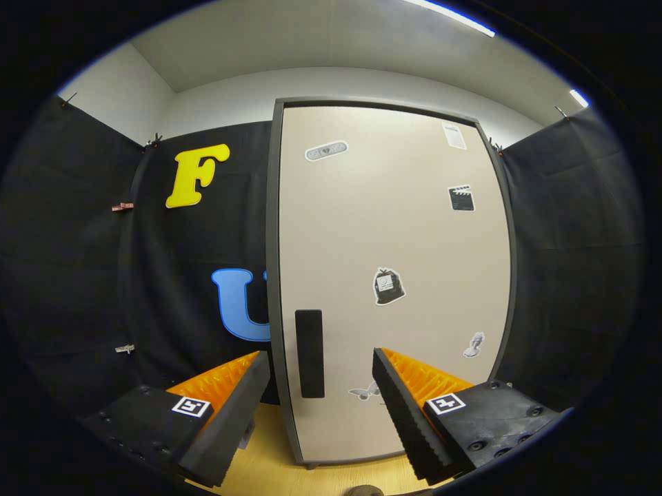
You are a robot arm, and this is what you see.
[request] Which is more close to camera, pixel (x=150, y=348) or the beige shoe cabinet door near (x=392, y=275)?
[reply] the beige shoe cabinet door near (x=392, y=275)
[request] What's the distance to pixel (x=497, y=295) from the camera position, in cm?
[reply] 26.8 centimetres
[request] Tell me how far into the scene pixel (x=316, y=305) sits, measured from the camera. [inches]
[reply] 10.2 inches
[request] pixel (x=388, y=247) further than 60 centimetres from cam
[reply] no
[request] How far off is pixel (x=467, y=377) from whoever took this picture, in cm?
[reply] 25.6 centimetres
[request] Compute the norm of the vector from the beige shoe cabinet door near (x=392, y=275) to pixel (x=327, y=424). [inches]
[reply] 11.1 inches
